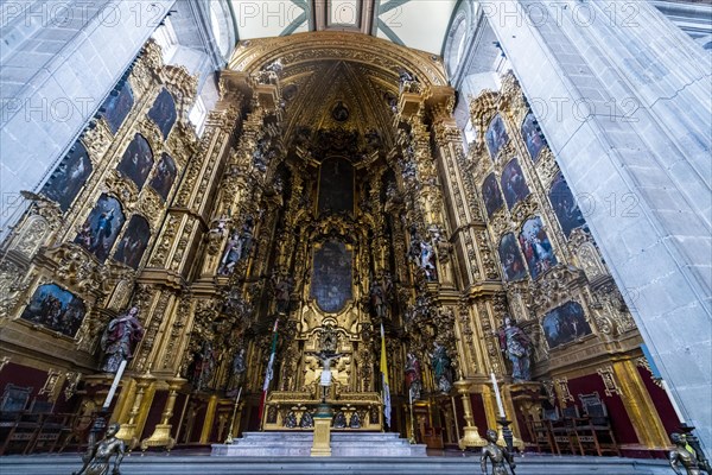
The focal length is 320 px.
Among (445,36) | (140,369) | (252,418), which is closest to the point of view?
(140,369)

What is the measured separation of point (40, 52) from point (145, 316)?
230 inches

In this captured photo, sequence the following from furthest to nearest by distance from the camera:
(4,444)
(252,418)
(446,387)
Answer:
1. (252,418)
2. (446,387)
3. (4,444)

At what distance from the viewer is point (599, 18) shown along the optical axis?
210 inches

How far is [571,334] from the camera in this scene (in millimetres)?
6613

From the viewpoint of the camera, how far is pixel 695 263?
3158mm

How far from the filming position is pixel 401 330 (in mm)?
13641

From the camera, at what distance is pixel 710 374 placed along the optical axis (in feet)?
9.12

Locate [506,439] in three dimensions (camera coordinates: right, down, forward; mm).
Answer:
(1554, 2094, 3270)

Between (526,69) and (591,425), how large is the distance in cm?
646

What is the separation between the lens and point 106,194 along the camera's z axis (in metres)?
7.44

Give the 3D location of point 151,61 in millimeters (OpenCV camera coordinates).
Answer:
(-6019, -5182, 9289)

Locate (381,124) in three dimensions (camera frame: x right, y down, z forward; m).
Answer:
(1.44, -6.38, 17.78)

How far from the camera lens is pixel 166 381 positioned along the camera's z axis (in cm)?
760

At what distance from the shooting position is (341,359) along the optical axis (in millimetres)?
13273

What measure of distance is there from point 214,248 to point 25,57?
20.6ft

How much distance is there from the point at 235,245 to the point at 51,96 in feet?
21.0

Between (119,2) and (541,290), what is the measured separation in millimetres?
10660

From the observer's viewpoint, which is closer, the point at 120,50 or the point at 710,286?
the point at 710,286

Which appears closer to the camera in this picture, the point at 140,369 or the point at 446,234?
the point at 140,369

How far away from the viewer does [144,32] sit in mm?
6430

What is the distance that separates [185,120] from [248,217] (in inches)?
152

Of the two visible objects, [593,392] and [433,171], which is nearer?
[593,392]
